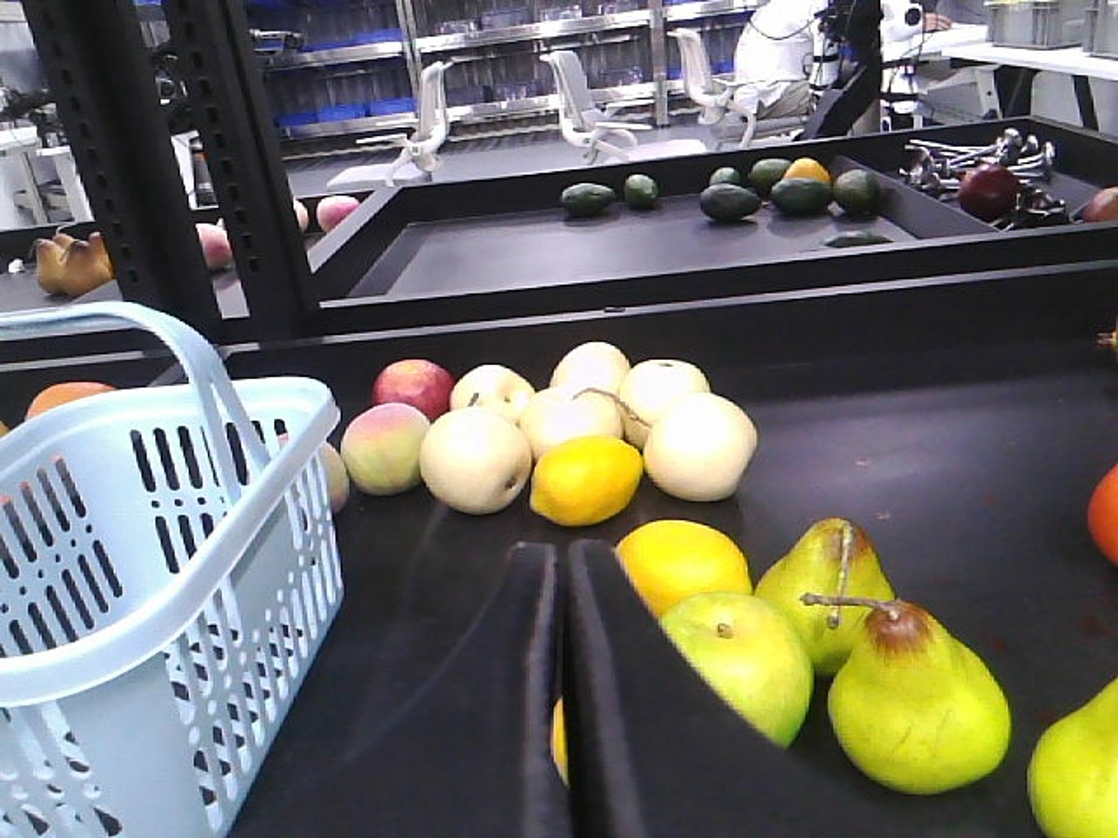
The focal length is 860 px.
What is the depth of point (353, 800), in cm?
6.1
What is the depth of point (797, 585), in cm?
45.0
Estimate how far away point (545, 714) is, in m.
0.077
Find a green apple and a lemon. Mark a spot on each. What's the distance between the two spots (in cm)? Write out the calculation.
Green apple: pixel (743, 660), depth ≈ 39.9 cm
Lemon: pixel (682, 563), depth ≈ 49.3 cm
Gap in the image plane ≈ 2.9 cm
Depth gap = 49.3 - 39.9 = 9.4 cm
Total distance = √(gap in the image plane² + depth gap²) = √(2.9² + 9.4²) = 9.8 cm
